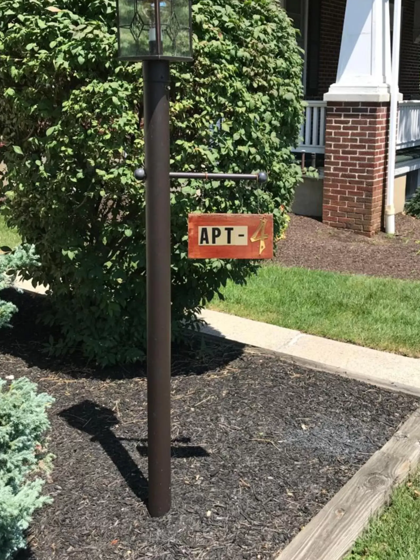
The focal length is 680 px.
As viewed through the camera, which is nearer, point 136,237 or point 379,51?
point 136,237

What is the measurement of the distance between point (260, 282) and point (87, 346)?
245cm

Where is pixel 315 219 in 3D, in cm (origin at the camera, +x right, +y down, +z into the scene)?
(134, -77, 863)

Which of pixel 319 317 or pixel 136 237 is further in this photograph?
pixel 319 317

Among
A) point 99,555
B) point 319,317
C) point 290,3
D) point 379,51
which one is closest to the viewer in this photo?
point 99,555

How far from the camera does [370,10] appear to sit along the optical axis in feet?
24.9

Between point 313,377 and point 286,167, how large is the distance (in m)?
1.27

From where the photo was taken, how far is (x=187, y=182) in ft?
11.9

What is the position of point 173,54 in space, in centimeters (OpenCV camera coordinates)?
(-13, -82, 244)

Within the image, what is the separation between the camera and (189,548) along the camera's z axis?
8.59 feet

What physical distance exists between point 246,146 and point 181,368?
1413 millimetres

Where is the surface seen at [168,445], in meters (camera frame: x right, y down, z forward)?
(-0.16, 0.64, 2.72)

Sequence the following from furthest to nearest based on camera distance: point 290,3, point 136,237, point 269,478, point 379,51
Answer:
point 290,3 → point 379,51 → point 136,237 → point 269,478

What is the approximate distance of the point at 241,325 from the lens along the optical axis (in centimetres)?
517

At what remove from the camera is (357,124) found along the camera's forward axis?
7.90 metres

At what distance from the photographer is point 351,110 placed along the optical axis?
793 cm

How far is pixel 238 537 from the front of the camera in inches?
106

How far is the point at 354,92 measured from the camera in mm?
7812

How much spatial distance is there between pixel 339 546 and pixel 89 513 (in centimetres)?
98

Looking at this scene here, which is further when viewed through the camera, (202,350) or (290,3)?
(290,3)

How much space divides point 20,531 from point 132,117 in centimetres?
205

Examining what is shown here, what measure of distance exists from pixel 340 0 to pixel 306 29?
4.11 ft

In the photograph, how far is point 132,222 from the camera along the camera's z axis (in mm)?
3736
